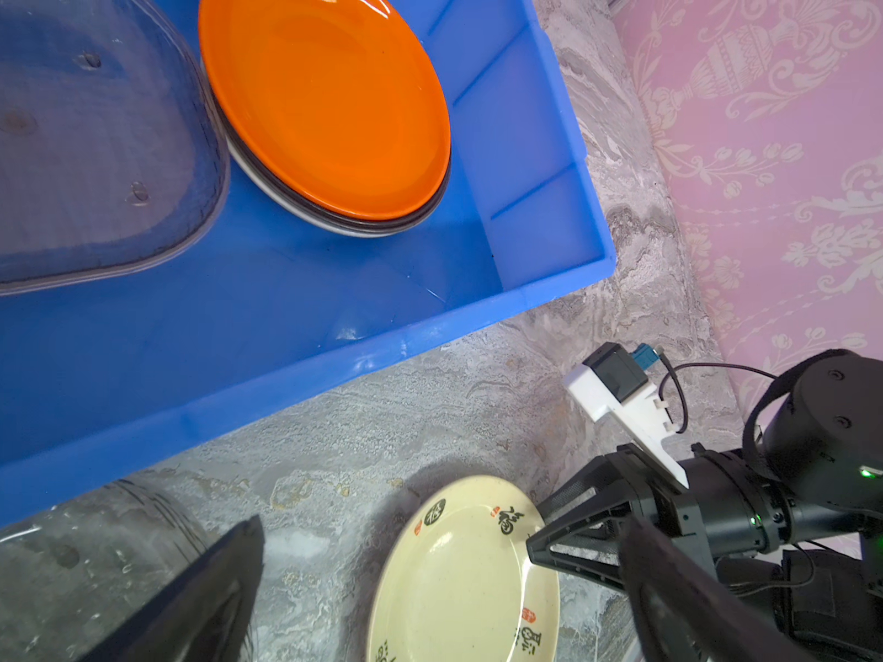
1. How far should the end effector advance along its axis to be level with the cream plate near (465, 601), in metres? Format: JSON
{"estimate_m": 0.080}
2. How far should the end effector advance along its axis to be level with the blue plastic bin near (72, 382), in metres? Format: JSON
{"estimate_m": 0.066}
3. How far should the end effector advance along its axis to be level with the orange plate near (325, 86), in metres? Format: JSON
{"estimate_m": 0.196}
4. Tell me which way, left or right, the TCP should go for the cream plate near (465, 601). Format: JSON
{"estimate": "right"}
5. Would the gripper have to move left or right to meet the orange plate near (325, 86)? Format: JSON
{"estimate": "left"}
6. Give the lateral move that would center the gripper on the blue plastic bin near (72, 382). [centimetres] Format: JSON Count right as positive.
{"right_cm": -15.5}
